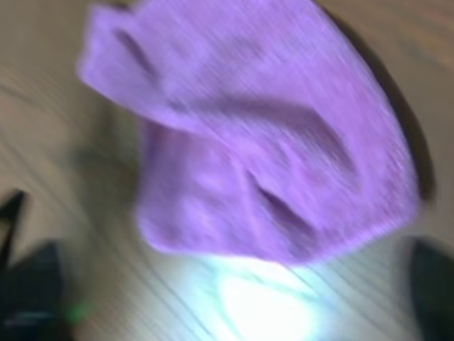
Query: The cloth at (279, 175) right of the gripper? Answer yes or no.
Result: Yes.
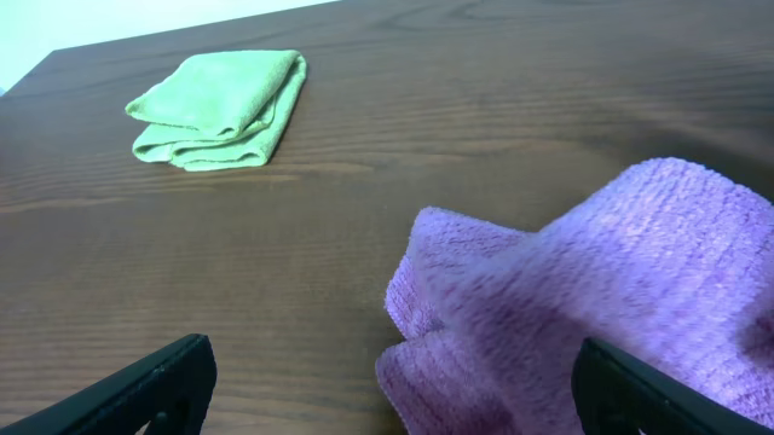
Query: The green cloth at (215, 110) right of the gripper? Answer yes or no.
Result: No.
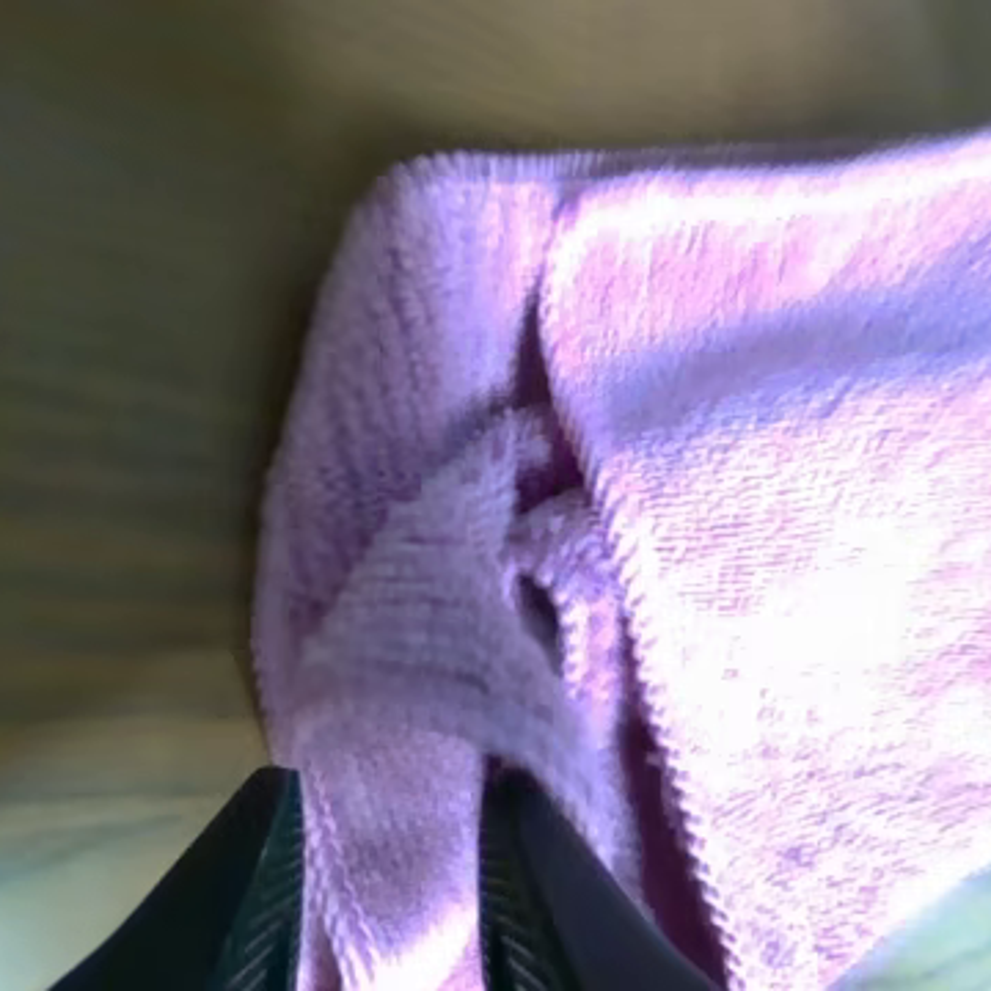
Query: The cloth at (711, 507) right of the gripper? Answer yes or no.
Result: Yes.
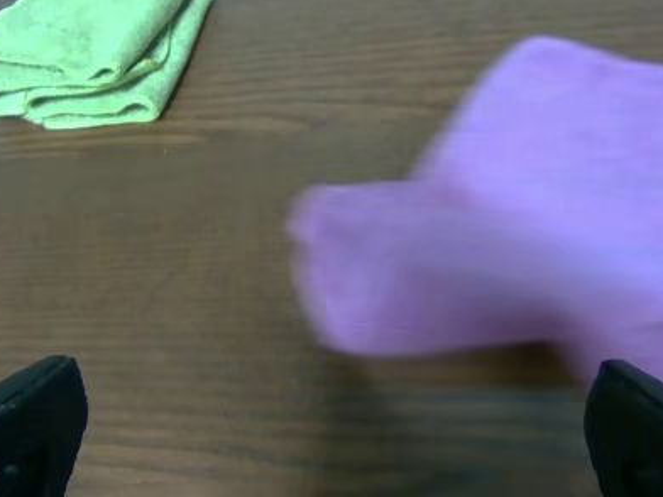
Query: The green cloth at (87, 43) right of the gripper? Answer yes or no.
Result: No.
